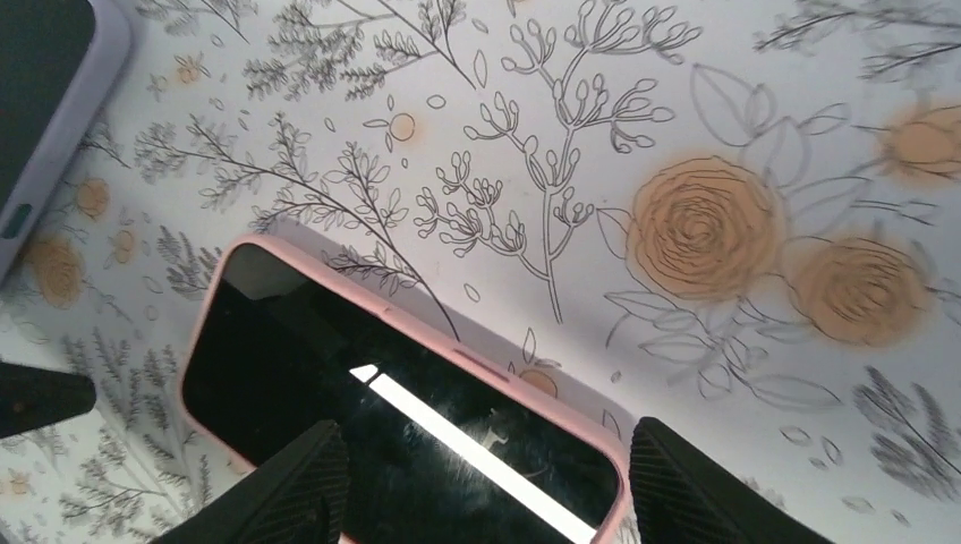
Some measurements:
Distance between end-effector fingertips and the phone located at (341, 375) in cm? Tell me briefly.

That's about 8 cm.

